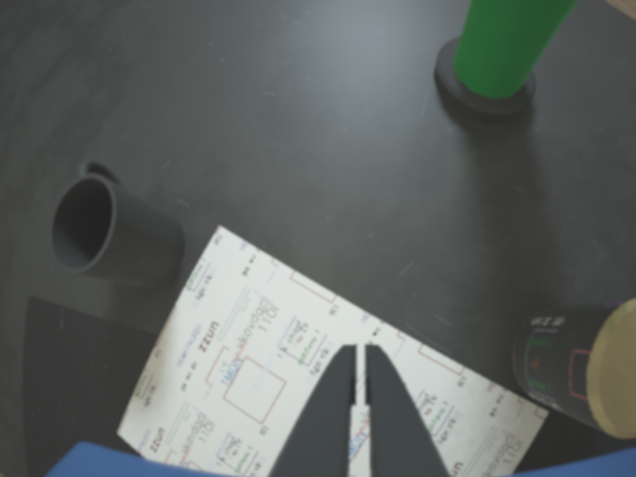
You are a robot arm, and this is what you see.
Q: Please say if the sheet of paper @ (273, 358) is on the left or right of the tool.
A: Going by the photo, left.
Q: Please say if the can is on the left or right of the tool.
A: Going by the photo, right.
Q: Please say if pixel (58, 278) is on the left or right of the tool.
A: Going by the photo, left.
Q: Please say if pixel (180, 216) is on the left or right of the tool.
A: Going by the photo, left.
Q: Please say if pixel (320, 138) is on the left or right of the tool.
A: Going by the photo, left.
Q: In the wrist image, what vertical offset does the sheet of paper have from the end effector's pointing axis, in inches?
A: 2.1 inches down.
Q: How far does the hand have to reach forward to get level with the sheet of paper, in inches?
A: Approx. 3.9 inches.
